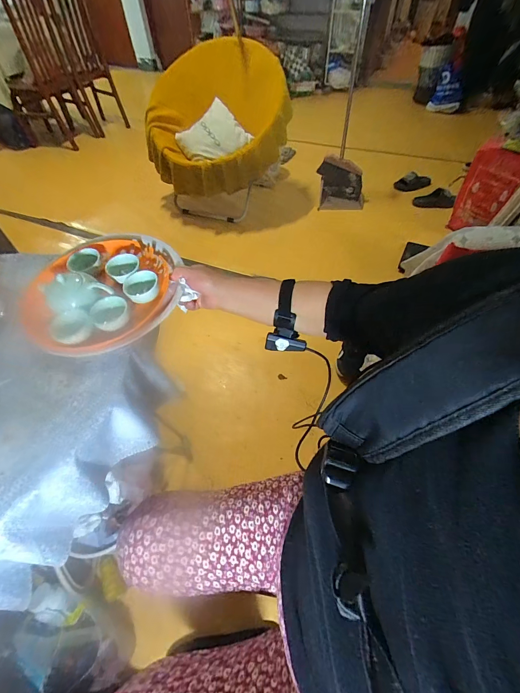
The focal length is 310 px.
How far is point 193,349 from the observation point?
1262mm

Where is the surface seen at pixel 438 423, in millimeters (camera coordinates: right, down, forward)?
(116, 50, 199)

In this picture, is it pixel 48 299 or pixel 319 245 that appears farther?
pixel 319 245

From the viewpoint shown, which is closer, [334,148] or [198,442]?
[198,442]

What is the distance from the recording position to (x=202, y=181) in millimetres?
1604

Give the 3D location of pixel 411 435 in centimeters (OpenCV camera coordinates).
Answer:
(10.7, 6.3, 21.6)

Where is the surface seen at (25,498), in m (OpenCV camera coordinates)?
(-0.275, 0.178, 0.358)

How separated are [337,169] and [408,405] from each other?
1893 mm

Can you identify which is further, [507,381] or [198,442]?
[198,442]

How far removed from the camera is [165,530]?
0.448 meters

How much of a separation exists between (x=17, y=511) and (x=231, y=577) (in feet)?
0.955

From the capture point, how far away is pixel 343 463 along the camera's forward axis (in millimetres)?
284

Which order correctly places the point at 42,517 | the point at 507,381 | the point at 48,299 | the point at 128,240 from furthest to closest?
the point at 128,240 → the point at 48,299 → the point at 42,517 → the point at 507,381

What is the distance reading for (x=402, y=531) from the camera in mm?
209

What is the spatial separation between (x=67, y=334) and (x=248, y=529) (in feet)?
1.315

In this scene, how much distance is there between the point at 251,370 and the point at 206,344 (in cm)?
23.1

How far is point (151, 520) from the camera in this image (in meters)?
0.458

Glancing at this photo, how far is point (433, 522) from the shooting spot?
0.188m

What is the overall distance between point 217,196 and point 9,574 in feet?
5.569

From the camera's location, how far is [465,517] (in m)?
0.172

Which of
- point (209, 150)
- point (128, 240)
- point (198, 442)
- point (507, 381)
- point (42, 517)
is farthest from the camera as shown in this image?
point (209, 150)

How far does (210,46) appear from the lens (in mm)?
1623

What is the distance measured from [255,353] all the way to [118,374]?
76.7 cm
